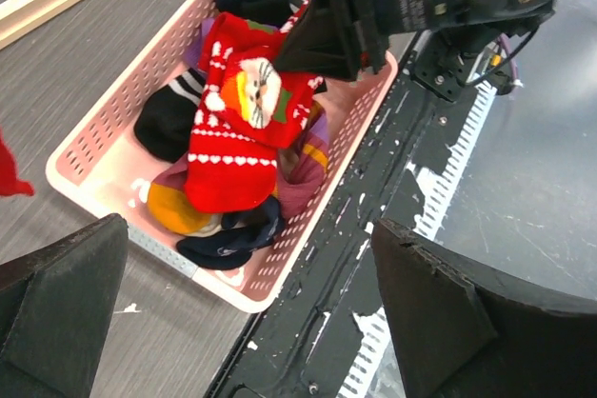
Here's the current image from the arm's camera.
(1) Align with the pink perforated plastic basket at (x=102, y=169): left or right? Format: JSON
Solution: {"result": "left"}
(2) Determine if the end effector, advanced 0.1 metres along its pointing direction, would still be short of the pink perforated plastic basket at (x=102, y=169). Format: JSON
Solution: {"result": true}
